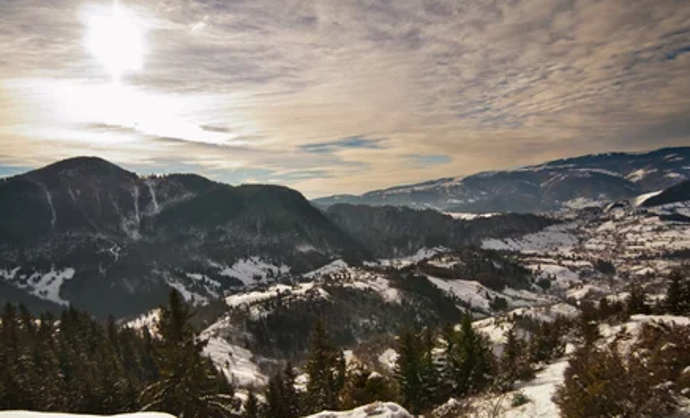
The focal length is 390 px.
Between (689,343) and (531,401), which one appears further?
(531,401)

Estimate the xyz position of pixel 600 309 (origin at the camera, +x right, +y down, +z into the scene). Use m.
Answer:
(50.96, 20.73, 80.09)

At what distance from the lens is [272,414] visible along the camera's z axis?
1943 inches

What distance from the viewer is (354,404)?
24933 millimetres

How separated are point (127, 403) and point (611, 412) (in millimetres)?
53871

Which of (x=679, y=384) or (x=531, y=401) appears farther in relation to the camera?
(x=531, y=401)

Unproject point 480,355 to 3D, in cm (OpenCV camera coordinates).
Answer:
(1736, 1927, 5055)

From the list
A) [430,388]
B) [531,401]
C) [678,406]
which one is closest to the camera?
[678,406]

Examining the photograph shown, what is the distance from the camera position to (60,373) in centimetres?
6048

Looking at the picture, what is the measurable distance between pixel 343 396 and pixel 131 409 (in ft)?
126

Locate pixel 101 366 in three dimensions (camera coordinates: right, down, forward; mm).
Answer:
(-41069, 26830, 62138)

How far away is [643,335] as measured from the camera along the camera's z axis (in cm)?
2872

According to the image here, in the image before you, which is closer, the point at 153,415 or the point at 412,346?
the point at 153,415

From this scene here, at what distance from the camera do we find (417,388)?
47.1 metres

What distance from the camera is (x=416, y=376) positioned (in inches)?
1863

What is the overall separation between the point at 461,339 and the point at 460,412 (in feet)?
101

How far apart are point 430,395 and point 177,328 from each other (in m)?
34.5

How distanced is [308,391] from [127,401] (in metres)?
29.8

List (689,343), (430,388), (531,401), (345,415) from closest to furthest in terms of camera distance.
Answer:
(345,415)
(689,343)
(531,401)
(430,388)

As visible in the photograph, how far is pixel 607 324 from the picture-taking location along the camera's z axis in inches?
2511

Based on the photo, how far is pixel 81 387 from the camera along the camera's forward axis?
50160 millimetres

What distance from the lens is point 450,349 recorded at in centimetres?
5137

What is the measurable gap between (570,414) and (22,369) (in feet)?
231
